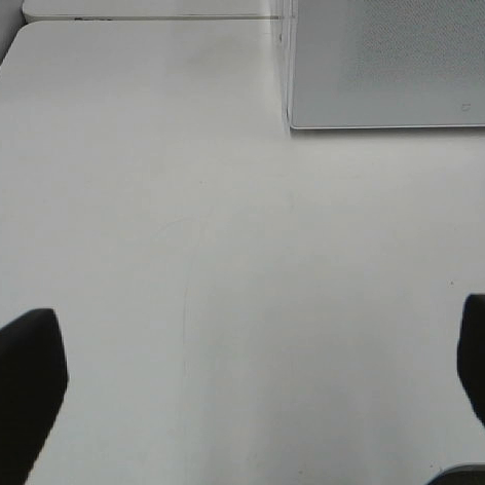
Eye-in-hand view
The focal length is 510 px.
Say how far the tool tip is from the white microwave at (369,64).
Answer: From the end effector fingertips to the white microwave at (369,64) it is 41.2 centimetres.
